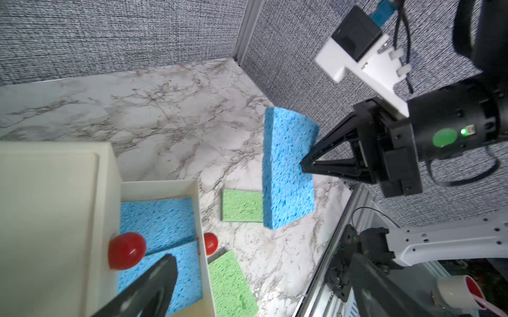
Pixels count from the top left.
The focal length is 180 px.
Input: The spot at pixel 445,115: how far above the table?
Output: Its height is 37.2 centimeters.
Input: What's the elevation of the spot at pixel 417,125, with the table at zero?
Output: It's 35.7 centimeters up.
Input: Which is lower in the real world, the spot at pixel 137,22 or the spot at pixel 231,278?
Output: It's the spot at pixel 231,278.
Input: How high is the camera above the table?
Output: It's 39.7 centimeters up.
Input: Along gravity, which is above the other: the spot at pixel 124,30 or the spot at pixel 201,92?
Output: The spot at pixel 124,30 is higher.
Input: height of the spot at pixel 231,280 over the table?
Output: It's 1.9 centimeters up.
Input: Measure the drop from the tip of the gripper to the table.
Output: I'd estimate 30.0 centimeters.
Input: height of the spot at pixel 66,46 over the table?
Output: Its height is 4.6 centimeters.
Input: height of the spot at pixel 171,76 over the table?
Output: Its height is 0.0 centimeters.
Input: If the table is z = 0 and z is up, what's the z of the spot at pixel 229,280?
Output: Its height is 1.9 centimeters.
